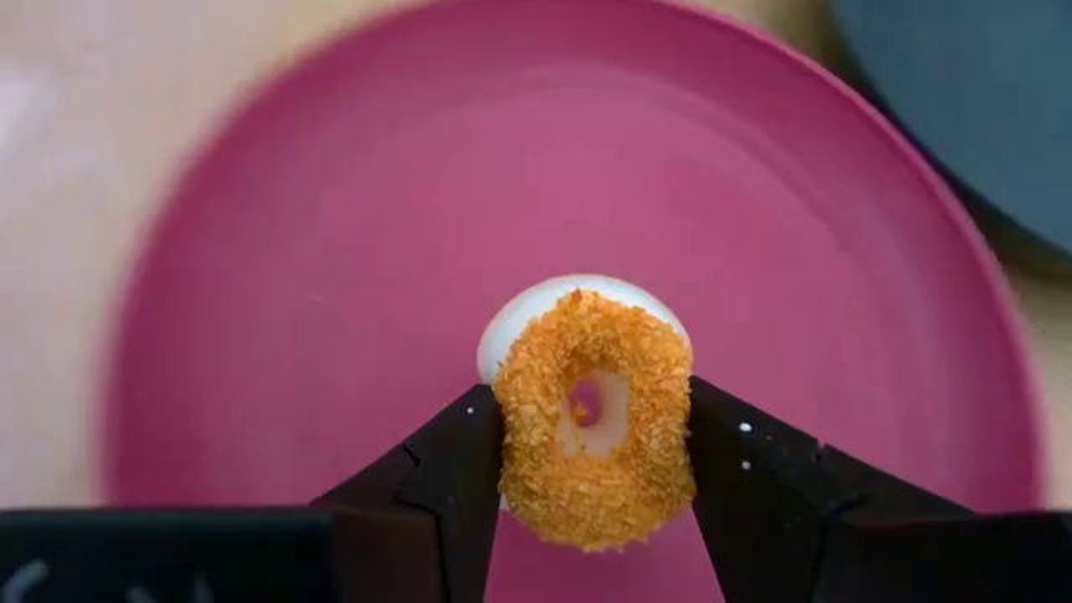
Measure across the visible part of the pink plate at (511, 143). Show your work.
True span ≈ 19.3 cm
Edges: (147, 250), (986, 255)
Span in pixels = √((986 − 147)² + (255 − 250)²) = 839 px
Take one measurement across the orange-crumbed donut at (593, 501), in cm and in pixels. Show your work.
True span ≈ 4.4 cm
Edges: (590, 291), (596, 549)
Span in pixels = √((596 − 590)² + (549 − 291)²) = 258 px
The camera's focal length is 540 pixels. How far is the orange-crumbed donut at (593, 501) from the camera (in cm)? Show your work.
Depth = focal length × true span ÷ span in pixels = 540 × 4.4 ÷ 258 = 9.2 cm
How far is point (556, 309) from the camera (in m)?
0.099
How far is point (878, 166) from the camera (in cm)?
14.4
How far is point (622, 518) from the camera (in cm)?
9.0
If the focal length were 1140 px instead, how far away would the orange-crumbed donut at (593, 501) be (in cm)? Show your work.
Depth = focal length × true span ÷ span in pixels = 1140 × 4.4 ÷ 258 = 19.4 cm
